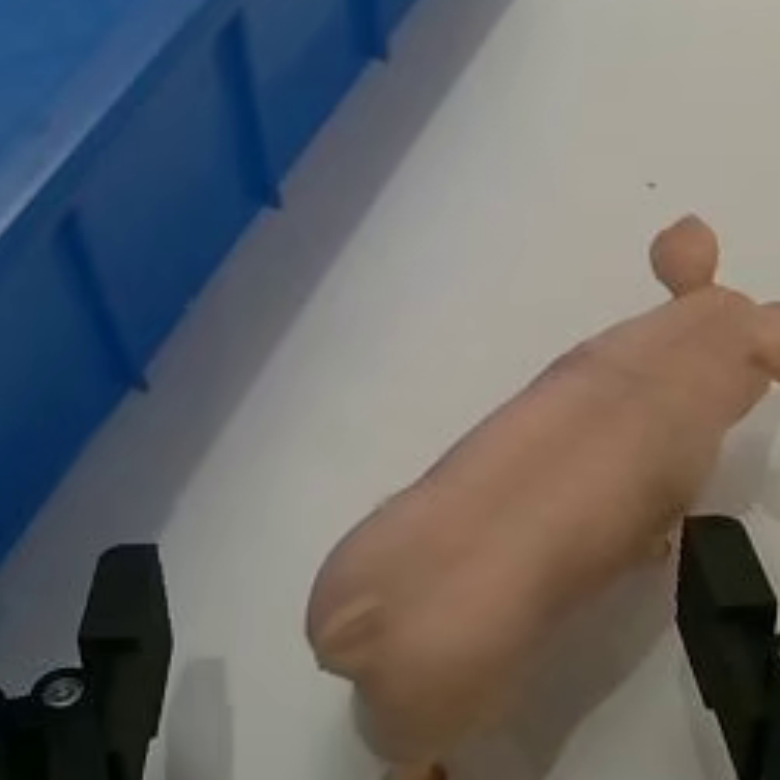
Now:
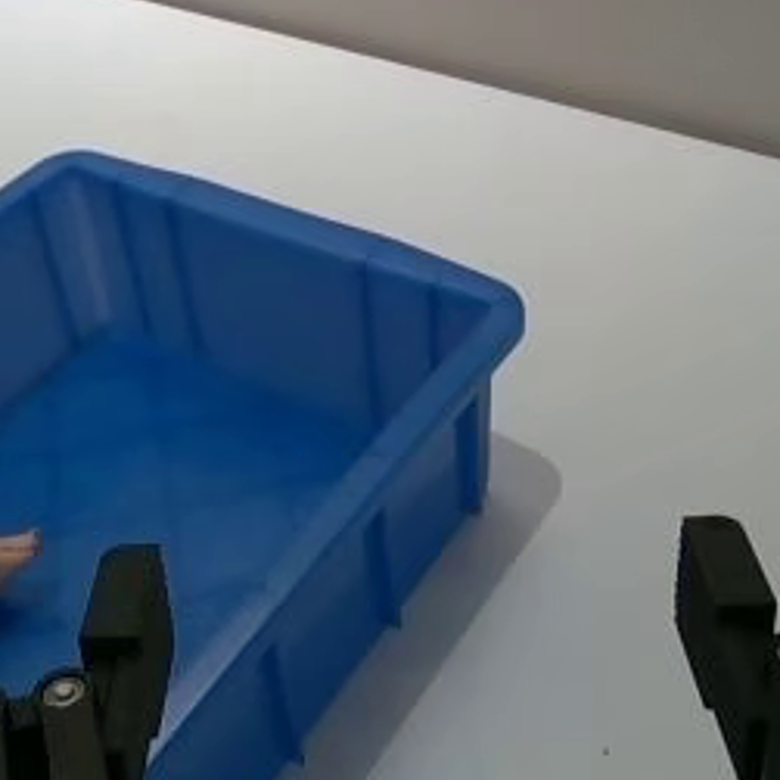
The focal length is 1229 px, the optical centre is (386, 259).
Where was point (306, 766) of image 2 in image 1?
[280, 214]
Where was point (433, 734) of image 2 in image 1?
[437, 175]
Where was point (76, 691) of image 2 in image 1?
on the gripper
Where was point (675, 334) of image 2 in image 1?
out of view
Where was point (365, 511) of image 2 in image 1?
out of view
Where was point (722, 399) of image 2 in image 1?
out of view
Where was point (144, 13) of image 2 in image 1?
out of view
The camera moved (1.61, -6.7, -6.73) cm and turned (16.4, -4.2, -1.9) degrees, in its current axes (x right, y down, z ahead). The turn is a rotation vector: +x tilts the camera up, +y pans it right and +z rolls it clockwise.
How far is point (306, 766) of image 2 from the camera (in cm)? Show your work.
Same point in image 1: (280, 214)
Lens distortion: small
Without the rotation = (280, 214) rotated by (-16.4, 4.2, 1.9) degrees = (365, 570)
Shift in y = 570 - 766 = -196 px
Pixels from centre = 570 - 259 = 311 px
Depth = (focal length · move down - pixels from centre · move ahead) / shift = (1229 · (-6.7) - 311 · (-6.73)) / (-196) = (-8234.3 - (-2093.03)) / (-196) = -6141.27 / (-196) = 31.3 cm
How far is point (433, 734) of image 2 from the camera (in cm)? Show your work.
Same point in image 1: (437, 175)
Lens distortion: small
Without the rotation = (437, 175) rotated by (-16.4, 4.2, 1.9) degrees = (527, 535)
Shift in y = 535 - 734 = -199 px
Pixels from centre = 535 - 259 = 276 px
Depth = (focal length · move down - pixels from centre · move ahead) / shift = (1229 · (-6.7) - 276 · (-6.73)) / (-199) = (-8234.3 - (-1857.48)) / (-199) = -6376.82 / (-199) = 32.0 cm
